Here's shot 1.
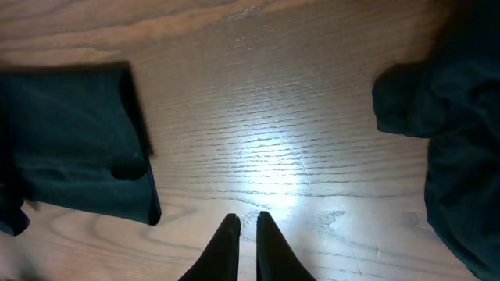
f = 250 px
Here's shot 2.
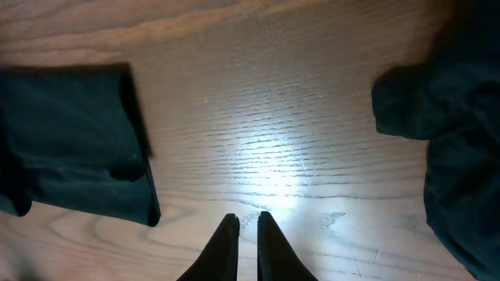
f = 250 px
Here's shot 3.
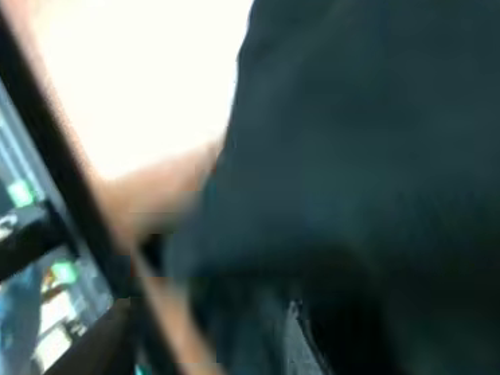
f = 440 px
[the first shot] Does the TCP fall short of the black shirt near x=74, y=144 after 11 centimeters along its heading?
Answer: yep
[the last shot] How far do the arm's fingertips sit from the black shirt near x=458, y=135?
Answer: Around 7.8 centimeters, I'd say.
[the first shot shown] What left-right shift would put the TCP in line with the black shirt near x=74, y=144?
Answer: 20.1 centimeters left.
